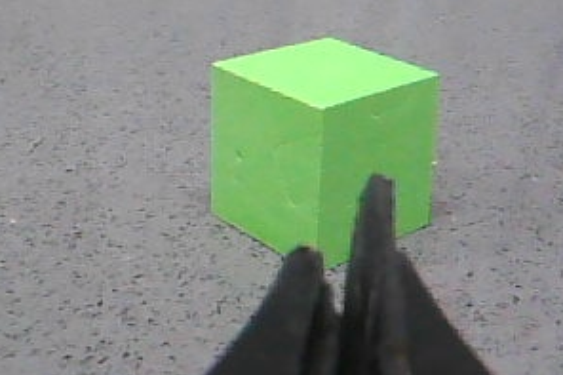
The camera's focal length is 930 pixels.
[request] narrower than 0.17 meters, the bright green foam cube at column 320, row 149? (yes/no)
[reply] Yes.
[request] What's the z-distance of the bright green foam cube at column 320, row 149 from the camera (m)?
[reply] Seen from the camera, the bright green foam cube at column 320, row 149 lies at a depth of 0.306 meters.
